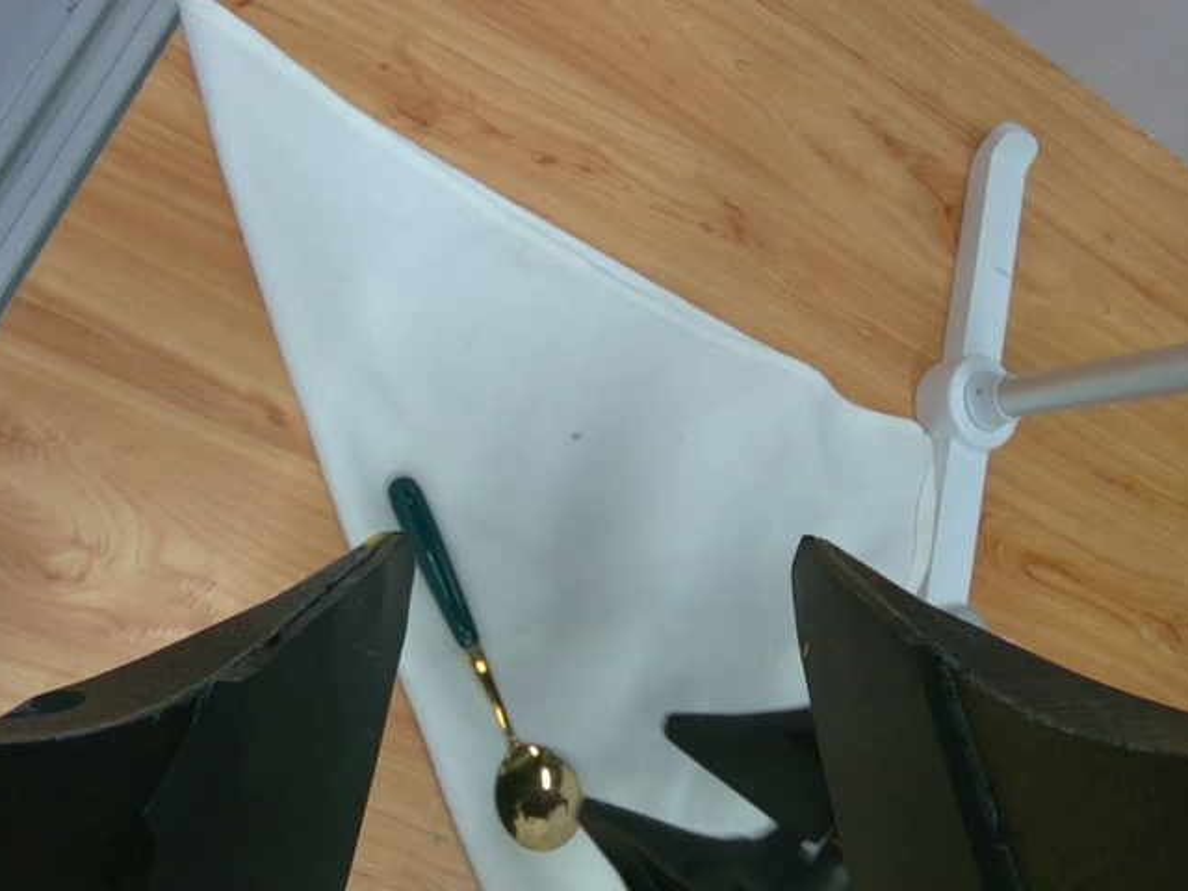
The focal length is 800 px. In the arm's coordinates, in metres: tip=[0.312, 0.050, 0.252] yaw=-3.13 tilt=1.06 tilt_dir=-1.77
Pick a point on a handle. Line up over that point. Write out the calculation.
Handle: at (437, 576)
Going straight down, the gripper lands at: (427, 560)
Offset right in the image ≈ 0.004 m
Offset up in the image ≈ -0.007 m
Image right, in the arm's axes = (cos(yaw), sin(yaw)) = (cos(-3.13), sin(-3.13)) = (-1.000, -0.012)
Image up, in the arm's axes = (-sin(yaw), cos(yaw)) = (0.012, -1.000)
Move = offset right × image right + offset up × image up = 0.004 × (-1.000, -0.012) + (-0.007) × (0.012, -1.000) = (-0.004, 0.007) m
Target = tip + move = (0.312, 0.050) + (-0.004, 0.007) = (0.308, 0.057) m
Distance to move = √((-0.004)² + 0.007²) = 0.008 m
Lined up already (within 0.02 m)? 0.008 < 0.02, so yes
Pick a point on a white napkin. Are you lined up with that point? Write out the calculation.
White napkin: at (630, 450)
Going straight down, the gripper lands at: (427, 560)
Offset right in the image ≈ 0.101 m
Offset up in the image ≈ 0.058 m
Image right, in the arm's axes = (cos(yaw), sin(yaw)) = (cos(-3.13), sin(-3.13)) = (-1.000, -0.012)
Image up, in the arm's axes = (-sin(yaw), cos(yaw)) = (0.012, -1.000)
Move = offset right × image right + offset up × image up = 0.101 × (-1.000, -0.012) + 0.058 × (0.012, -1.000) = (-0.100, -0.059) m
Target = tip + move = (0.312, 0.050) + (-0.100, -0.059) = (0.212, -0.009) m
Distance to move = √((-0.100)² + (-0.059)²) = 0.116 m
Lined up (within 0.02 m)? 0.116 ≥ 0.02, so no
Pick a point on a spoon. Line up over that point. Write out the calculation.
Spoon: at (535, 784)
Going straight down, the gripper lands at: (427, 560)
Offset right in the image ≈ 0.053 m
Offset up in the image ≈ -0.104 m
Image right, in the arm's axes = (cos(yaw), sin(yaw)) = (cos(-3.13), sin(-3.13)) = (-1.000, -0.012)
Image up, in the arm's axes = (-sin(yaw), cos(yaw)) = (0.012, -1.000)
Move = offset right × image right + offset up × image up = 0.053 × (-1.000, -0.012) + (-0.104) × (0.012, -1.000) = (-0.054, 0.103) m
Target = tip + move = (0.312, 0.050) + (-0.054, 0.103) = (0.258, 0.153) m
Distance to move = √((-0.054)² + 0.103²) = 0.116 m
Lined up already (within 0.02 m)? 0.116 ≥ 0.02, so no
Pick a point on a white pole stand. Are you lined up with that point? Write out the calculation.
White pole stand: at (975, 398)
Going straight down, the gripper lands at: (427, 560)
Offset right in the image ≈ 0.303 m
Offset up in the image ≈ 0.096 m
Image right, in the arm's axes = (cos(yaw), sin(yaw)) = (cos(-3.13), sin(-3.13)) = (-1.000, -0.012)
Image up, in the arm's axes = (-sin(yaw), cos(yaw)) = (0.012, -1.000)
Move = offset right × image right + offset up × image up = 0.303 × (-1.000, -0.012) + 0.096 × (0.012, -1.000) = (-0.302, -0.100) m
Target = tip + move = (0.312, 0.050) + (-0.302, -0.100) = (0.010, -0.050) m
Distance to move = √((-0.302)² + (-0.100)²) = 0.318 m
Lined up (within 0.02 m)? 0.318 ≥ 0.02, so no
